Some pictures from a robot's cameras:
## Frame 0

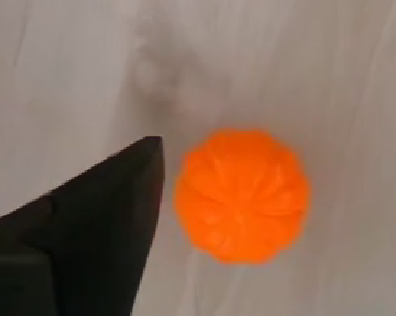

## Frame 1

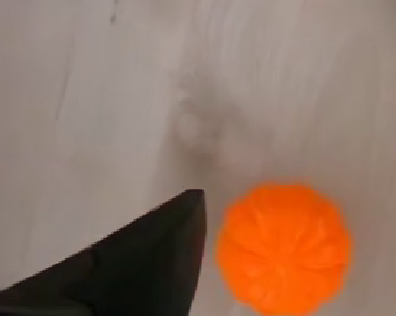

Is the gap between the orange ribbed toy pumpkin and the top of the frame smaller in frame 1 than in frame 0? no
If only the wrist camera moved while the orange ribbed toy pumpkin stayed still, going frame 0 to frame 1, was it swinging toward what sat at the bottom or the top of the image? the top
